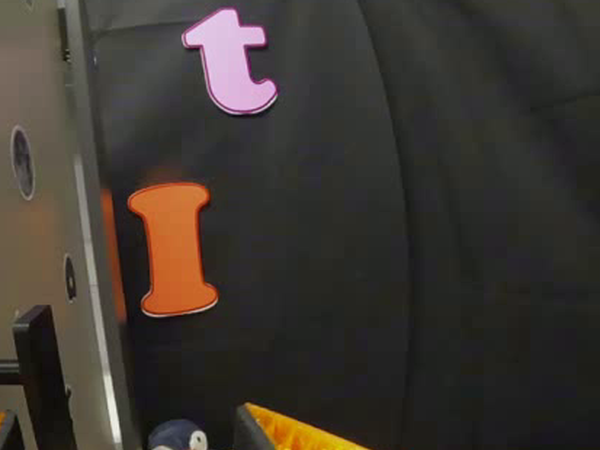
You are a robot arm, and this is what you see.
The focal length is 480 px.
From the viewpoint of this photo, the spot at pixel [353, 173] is 97.2 cm away.
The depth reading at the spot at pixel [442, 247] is 96.9 cm.
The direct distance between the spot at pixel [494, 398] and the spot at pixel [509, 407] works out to 4.4 cm.
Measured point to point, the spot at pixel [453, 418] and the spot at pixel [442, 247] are 42.0 cm apart.
